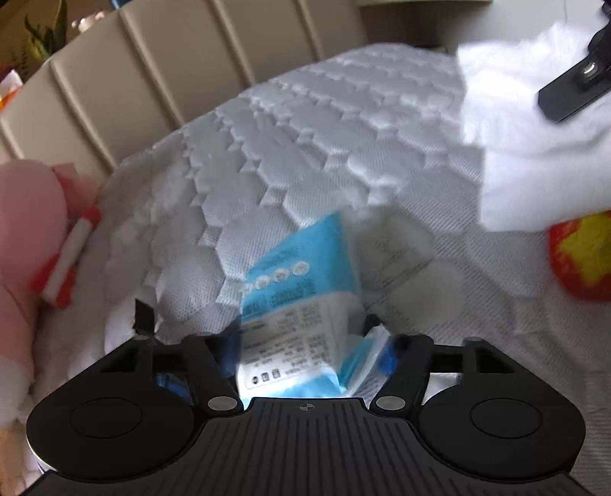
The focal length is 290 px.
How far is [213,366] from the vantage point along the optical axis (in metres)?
0.077

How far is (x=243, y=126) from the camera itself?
39.3 centimetres

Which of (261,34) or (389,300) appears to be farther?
(261,34)

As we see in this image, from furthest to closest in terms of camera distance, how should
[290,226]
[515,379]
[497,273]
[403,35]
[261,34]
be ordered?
1. [403,35]
2. [261,34]
3. [290,226]
4. [497,273]
5. [515,379]

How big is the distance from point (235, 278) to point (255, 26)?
583 millimetres

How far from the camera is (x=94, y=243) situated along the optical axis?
323 millimetres

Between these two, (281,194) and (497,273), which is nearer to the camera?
(497,273)

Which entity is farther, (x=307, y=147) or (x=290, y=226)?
(x=307, y=147)

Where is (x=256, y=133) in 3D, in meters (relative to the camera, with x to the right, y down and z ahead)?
(-0.069, -0.162, 0.363)

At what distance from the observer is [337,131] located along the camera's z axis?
1.009 ft

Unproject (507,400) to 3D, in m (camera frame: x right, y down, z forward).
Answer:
(0.051, 0.038, 0.052)

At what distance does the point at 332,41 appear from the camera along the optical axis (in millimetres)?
563

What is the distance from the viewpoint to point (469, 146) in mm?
233

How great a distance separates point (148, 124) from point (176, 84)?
0.106 m

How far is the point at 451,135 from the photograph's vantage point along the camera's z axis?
250 millimetres

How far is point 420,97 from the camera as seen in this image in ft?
1.039

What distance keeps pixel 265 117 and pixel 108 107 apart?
376 millimetres

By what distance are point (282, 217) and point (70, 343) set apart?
10.63 inches

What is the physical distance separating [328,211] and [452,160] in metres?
0.126

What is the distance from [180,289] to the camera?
0.223 metres

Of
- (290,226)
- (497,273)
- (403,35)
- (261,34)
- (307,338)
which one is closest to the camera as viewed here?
(307,338)

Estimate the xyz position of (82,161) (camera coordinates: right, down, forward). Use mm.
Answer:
(-499, -202, 467)

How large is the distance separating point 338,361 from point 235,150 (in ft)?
1.032
